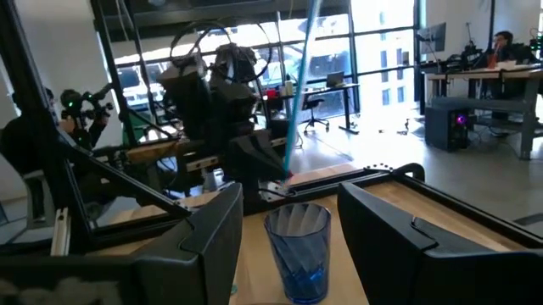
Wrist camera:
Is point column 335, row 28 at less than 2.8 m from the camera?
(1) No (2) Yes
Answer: (1)
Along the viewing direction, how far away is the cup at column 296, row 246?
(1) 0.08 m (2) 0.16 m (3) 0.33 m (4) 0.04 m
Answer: (3)
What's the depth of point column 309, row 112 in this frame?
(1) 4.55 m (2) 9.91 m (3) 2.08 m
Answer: (1)
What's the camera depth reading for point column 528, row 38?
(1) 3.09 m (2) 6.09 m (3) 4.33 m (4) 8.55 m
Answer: (1)
